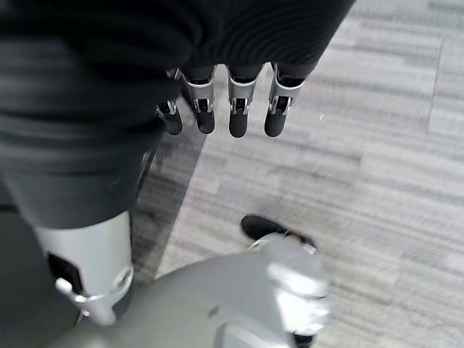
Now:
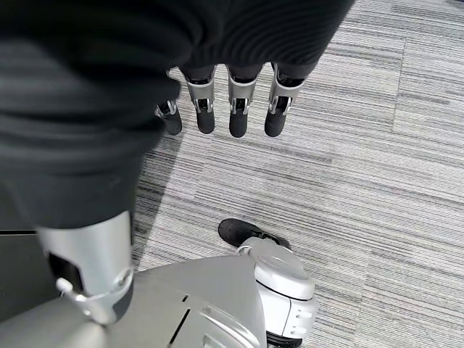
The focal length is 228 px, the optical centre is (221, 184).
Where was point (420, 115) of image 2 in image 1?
[458, 116]
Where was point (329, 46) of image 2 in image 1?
[361, 43]
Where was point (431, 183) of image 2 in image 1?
out of view
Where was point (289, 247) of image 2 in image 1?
[314, 246]
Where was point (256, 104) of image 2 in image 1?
hidden
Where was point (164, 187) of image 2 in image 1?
[188, 180]
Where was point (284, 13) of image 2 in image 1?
on the gripper
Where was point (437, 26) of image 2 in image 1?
out of view
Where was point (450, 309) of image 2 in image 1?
out of view
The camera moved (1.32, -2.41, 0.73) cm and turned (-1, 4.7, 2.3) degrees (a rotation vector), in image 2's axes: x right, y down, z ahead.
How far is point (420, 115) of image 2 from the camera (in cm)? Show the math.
In image 1: (458, 116)
Lens distortion: small
Corrected for the turn = (458, 116) rotated by (1, -4.7, -2.3) degrees = (421, 109)
Shift in y = 109 − 115 = -6 px, too small to triangulate
Estimated depth ≈ 57.8 cm
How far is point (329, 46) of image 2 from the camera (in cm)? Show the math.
In image 1: (361, 43)
Lens distortion: small
Corrected for the turn = (361, 43) rotated by (1, -4.7, -2.3) degrees = (332, 39)
Shift in y = 39 − 46 = -7 px, too small to triangulate
Estimated depth ≈ 64.9 cm
